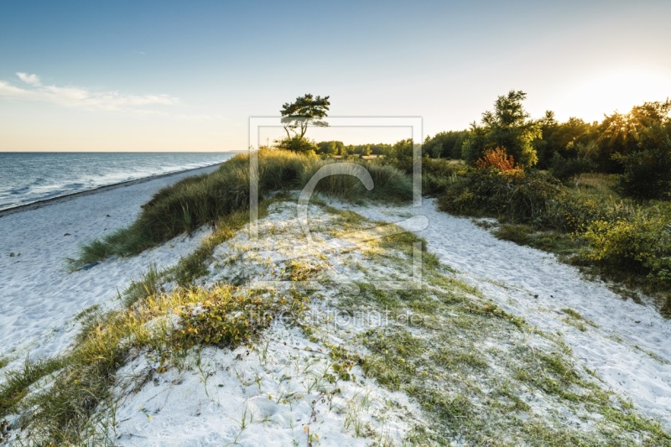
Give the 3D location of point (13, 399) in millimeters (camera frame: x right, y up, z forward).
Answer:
(-3706, -2029, 3416)

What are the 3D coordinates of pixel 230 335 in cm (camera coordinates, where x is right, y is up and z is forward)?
(-131, -139, 370)

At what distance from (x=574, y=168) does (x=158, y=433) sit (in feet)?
77.1

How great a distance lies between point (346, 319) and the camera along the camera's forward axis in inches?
182

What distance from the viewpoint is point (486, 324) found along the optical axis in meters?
4.71

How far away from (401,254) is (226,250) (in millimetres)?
4298

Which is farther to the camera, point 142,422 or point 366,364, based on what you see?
point 366,364

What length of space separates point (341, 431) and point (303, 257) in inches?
166

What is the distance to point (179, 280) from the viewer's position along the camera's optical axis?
6.38 metres

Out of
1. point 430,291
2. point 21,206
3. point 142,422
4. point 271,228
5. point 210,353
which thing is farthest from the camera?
point 21,206

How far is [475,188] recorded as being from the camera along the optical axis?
14.1 meters

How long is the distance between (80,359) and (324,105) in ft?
124

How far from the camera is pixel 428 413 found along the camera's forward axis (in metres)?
2.94

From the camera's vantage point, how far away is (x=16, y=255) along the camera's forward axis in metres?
10.9

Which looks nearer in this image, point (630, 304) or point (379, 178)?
point (630, 304)

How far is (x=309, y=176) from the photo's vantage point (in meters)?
13.0

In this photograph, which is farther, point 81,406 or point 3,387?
point 3,387

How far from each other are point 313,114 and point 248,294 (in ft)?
116

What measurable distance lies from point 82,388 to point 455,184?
1533 cm

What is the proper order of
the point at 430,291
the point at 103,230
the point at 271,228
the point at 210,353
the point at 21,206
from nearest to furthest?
the point at 210,353 < the point at 430,291 < the point at 271,228 < the point at 103,230 < the point at 21,206

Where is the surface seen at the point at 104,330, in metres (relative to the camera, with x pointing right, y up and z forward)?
(-3.44, -1.60, 4.42)

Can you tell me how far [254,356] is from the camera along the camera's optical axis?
137 inches

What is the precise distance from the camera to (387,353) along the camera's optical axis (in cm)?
382
